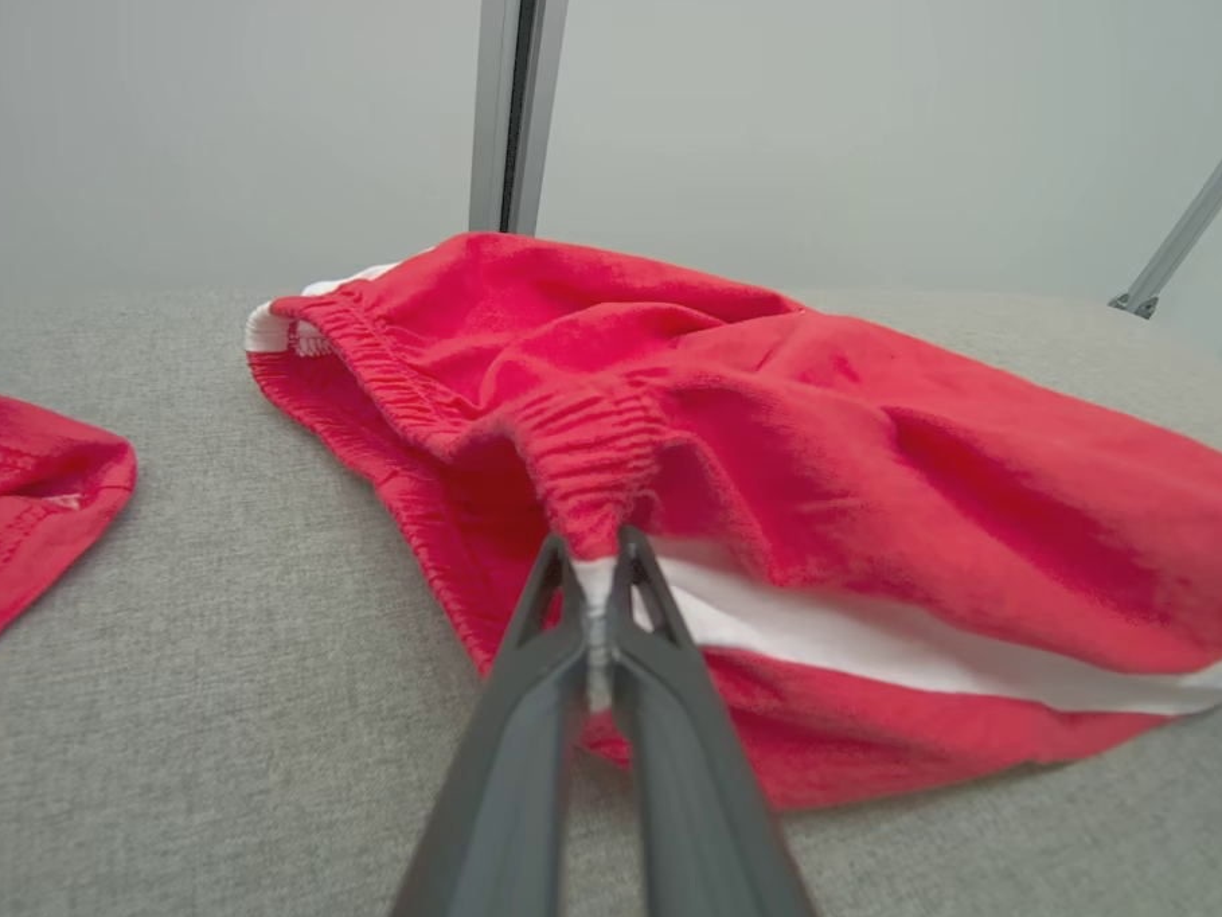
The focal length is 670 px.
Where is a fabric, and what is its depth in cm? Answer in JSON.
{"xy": [773, 469], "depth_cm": 13.4}
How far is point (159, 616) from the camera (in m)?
0.148
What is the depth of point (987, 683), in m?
0.149
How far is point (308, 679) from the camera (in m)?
0.143
